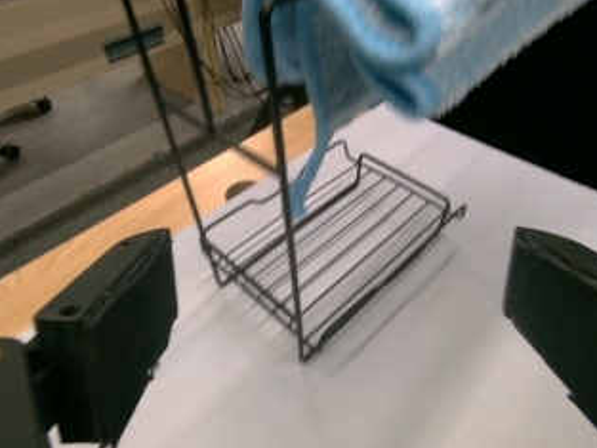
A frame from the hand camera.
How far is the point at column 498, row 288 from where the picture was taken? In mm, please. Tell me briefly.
369 mm from the camera.
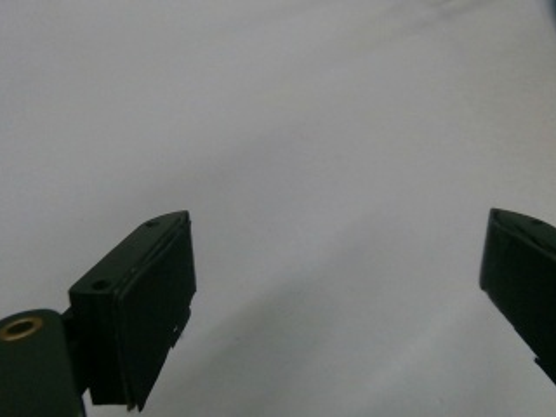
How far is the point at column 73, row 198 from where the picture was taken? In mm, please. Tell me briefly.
171 mm from the camera.
